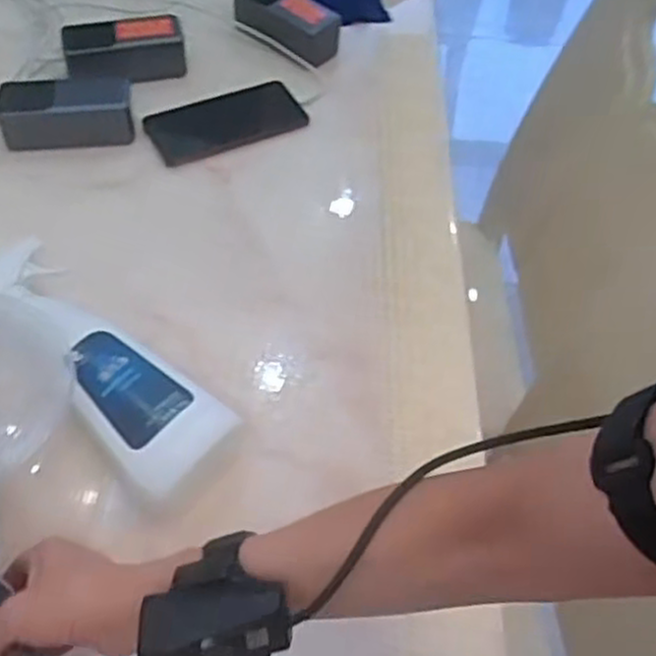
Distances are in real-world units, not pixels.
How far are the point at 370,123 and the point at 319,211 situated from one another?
16.6cm

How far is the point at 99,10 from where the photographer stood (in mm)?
919

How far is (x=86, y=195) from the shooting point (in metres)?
0.750

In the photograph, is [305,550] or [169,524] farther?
[169,524]

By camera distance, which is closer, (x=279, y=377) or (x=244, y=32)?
(x=279, y=377)

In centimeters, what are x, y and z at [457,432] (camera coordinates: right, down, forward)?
(10.2, 8.2, 61.8)

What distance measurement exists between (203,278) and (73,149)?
233mm

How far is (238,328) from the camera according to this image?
26.55 inches

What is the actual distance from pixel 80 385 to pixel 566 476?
0.374 metres

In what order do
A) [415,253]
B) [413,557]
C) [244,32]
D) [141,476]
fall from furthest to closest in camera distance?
[244,32], [415,253], [141,476], [413,557]

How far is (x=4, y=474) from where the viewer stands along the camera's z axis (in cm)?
60.5

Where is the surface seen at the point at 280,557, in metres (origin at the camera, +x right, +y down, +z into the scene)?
(-0.024, 0.116, 0.397)

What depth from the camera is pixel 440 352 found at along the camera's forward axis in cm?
67.2

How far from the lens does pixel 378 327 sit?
2.262 ft

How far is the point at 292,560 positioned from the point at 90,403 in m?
0.245

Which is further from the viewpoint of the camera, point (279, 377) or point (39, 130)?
point (39, 130)

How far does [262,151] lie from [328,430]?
342mm

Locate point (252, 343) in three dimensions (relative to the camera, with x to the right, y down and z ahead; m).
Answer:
(-0.065, 0.014, 0.668)

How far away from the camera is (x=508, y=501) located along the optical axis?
0.368 metres

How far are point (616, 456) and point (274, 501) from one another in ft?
1.099

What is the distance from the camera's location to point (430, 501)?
0.387 metres

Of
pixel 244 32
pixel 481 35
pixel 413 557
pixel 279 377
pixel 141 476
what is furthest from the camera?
pixel 481 35

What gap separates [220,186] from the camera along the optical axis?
78.4cm
